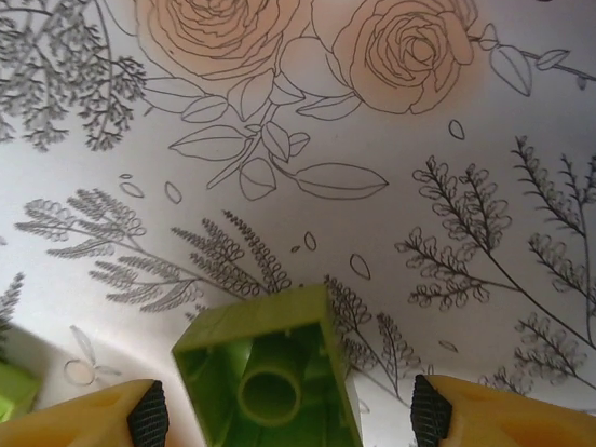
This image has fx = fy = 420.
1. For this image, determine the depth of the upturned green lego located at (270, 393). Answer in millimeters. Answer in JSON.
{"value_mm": 88}
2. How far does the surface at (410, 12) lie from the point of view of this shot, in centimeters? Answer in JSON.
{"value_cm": 9}
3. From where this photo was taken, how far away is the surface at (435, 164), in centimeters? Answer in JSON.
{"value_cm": 9}
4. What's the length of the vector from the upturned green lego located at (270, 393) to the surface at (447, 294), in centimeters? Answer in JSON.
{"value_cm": 5}
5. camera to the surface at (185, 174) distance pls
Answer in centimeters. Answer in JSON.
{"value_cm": 10}
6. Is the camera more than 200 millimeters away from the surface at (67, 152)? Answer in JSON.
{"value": false}
